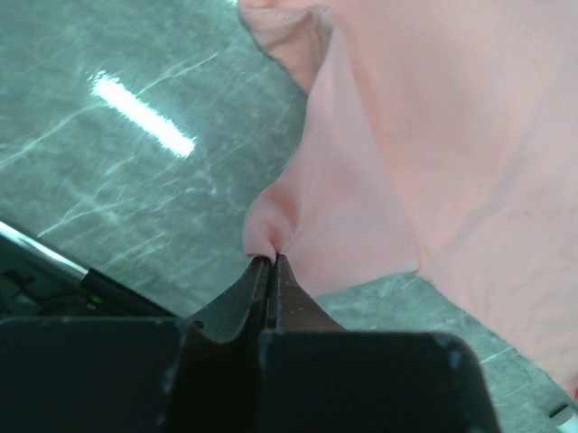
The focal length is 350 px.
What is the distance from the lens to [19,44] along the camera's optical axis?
0.756ft

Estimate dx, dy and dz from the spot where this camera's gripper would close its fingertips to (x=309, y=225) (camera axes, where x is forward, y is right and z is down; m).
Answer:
(0.125, 0.023, -0.013)

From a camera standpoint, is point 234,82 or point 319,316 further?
point 234,82

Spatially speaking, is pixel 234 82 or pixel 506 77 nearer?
pixel 234 82

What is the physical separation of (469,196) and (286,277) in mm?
263

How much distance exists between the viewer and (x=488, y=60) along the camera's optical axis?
0.271 meters

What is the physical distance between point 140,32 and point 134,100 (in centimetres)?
4.5

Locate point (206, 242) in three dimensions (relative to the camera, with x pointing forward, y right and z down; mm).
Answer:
(302, -69, 20)

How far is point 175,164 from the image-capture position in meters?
0.273

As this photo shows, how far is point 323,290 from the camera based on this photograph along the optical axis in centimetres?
30.9

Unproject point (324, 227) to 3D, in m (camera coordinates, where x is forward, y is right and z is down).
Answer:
(0.284, 0.030, 0.007)

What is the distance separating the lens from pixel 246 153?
0.907ft

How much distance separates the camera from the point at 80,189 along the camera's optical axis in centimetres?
27.2

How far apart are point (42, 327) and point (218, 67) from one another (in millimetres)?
248

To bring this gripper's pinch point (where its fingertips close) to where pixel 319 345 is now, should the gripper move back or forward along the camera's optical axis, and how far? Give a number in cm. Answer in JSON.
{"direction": "back", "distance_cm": 11.7}

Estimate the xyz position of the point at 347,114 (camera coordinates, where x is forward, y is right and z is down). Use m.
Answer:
(0.273, 0.046, -0.081)

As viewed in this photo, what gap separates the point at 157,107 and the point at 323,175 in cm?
13.4

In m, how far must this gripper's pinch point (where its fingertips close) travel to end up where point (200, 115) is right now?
0.158

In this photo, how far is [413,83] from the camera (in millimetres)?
271

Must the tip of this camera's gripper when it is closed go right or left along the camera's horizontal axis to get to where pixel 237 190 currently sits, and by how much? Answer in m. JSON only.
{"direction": "left", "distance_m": 0.035}

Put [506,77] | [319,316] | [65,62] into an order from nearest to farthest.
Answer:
[319,316] < [65,62] < [506,77]

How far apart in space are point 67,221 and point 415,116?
291mm

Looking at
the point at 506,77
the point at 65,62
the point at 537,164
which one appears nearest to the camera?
the point at 65,62

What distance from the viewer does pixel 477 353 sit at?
39.5 centimetres

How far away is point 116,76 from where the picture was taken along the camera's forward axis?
245 millimetres

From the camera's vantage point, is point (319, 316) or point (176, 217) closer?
point (319, 316)

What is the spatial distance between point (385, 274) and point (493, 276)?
0.391 feet
